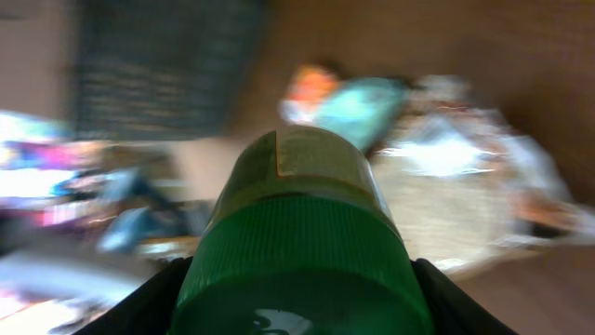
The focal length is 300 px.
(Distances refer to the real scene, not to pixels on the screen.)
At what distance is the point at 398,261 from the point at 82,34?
0.49 m

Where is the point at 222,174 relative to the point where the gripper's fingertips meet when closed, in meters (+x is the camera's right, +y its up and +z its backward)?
(-0.137, 0.020, -0.480)

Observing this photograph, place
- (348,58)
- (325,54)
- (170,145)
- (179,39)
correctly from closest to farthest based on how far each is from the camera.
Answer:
(348,58) → (325,54) → (179,39) → (170,145)

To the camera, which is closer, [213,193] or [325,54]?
[325,54]

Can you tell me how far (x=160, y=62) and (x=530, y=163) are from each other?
50.5 centimetres

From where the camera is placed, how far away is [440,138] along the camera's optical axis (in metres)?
0.24

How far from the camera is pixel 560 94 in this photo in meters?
0.21

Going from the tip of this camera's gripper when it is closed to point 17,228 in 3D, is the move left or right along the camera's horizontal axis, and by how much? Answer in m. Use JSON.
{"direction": "left", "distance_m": 0.307}

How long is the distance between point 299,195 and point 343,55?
32.6 centimetres

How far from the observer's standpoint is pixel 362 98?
298 mm

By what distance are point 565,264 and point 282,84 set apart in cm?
37.4

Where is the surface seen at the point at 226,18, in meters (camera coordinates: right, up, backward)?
(-0.112, 0.243, -0.491)

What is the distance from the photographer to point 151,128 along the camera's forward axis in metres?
0.58

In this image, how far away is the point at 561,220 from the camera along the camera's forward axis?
208 millimetres

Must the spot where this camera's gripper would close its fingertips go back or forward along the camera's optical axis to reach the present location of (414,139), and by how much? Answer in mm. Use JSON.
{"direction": "forward", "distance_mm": 151}

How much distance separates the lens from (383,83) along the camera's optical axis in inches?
12.10

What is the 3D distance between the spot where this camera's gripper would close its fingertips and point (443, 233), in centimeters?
19.1

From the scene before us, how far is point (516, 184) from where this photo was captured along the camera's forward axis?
0.708 ft

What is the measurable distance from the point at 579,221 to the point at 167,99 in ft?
1.86

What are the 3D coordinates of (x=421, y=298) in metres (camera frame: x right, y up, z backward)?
(0.030, -0.031, -0.071)

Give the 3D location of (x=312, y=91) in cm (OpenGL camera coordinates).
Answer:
(2.1, 8.9, -35.8)

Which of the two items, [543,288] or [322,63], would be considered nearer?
[543,288]

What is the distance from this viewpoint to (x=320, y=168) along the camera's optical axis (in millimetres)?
89

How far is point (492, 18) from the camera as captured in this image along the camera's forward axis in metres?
0.25

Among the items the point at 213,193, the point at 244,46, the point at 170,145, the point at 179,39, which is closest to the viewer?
the point at 179,39

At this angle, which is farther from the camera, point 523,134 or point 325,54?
point 325,54

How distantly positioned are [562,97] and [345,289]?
24.2 cm
